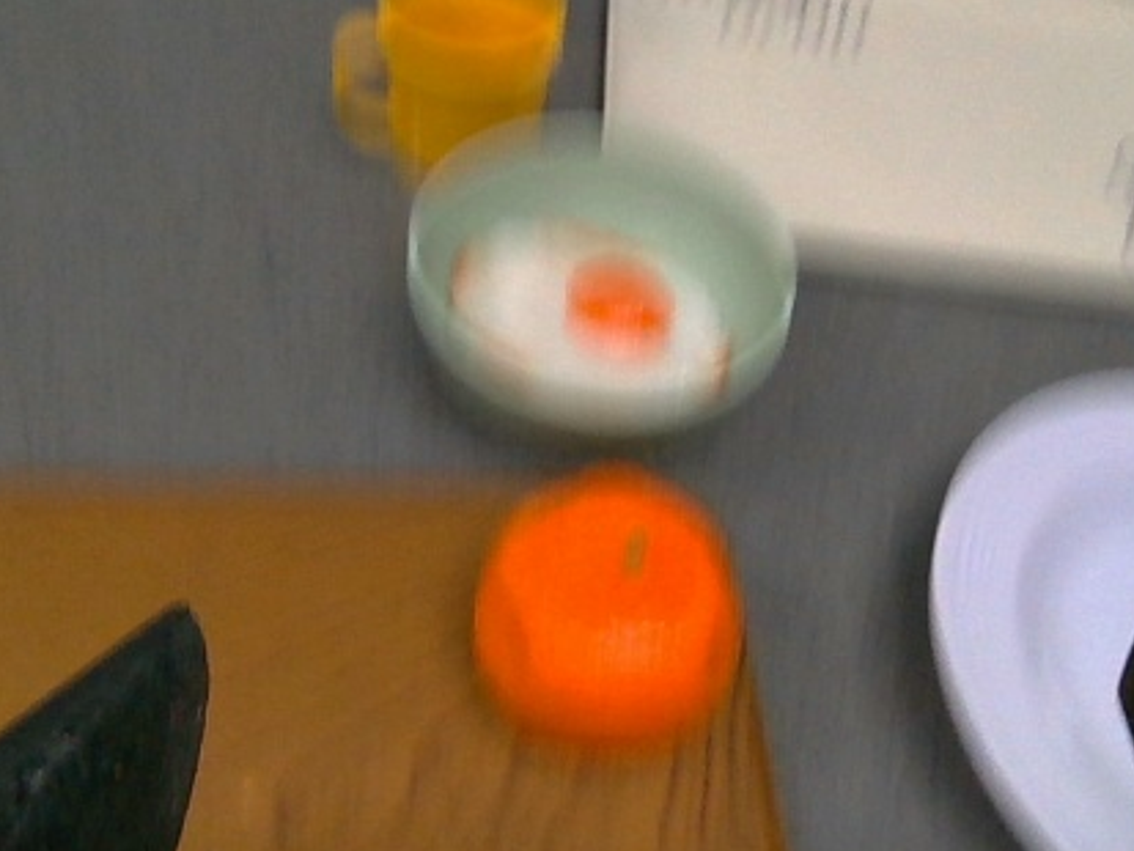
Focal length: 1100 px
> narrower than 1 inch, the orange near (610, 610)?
No.
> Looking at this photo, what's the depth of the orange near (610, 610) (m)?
Estimated at 0.285 meters.
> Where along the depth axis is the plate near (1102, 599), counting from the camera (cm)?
The plate near (1102, 599) sits about 37.8 centimeters away.
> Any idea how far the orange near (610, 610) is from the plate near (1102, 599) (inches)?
Somewhere around 7.8 inches.
